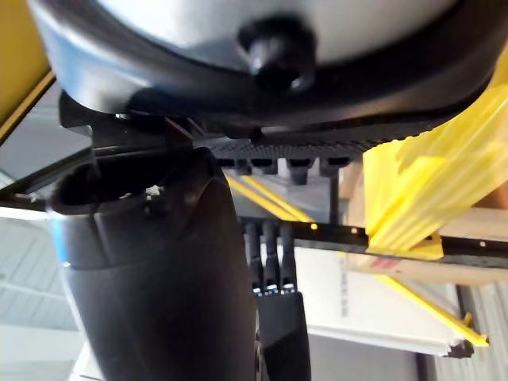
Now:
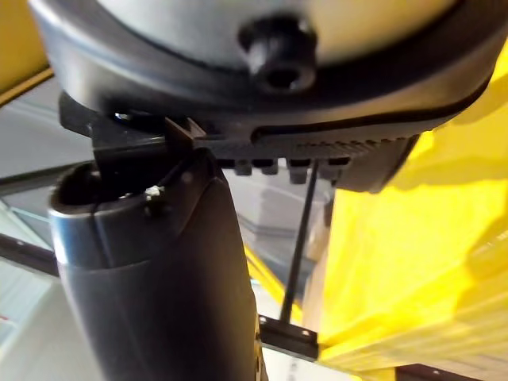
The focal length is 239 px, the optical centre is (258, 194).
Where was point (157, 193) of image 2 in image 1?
on the gripper
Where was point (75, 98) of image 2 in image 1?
on the gripper
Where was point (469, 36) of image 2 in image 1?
on the gripper
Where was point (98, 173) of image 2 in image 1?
on the gripper
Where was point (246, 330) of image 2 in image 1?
on the gripper
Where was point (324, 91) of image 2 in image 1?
on the gripper
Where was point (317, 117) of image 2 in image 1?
on the gripper
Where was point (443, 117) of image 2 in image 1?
on the gripper
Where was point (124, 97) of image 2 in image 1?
on the gripper
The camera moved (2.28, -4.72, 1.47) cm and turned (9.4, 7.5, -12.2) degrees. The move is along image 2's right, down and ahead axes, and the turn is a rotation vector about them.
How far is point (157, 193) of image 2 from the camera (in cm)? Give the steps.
In image 1: it moves with the camera, so can't triangulate
Estimated depth ≈ 5.3 cm
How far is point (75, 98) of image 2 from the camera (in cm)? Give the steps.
In image 1: it moves with the camera, so can't triangulate
Estimated depth ≈ 6.4 cm
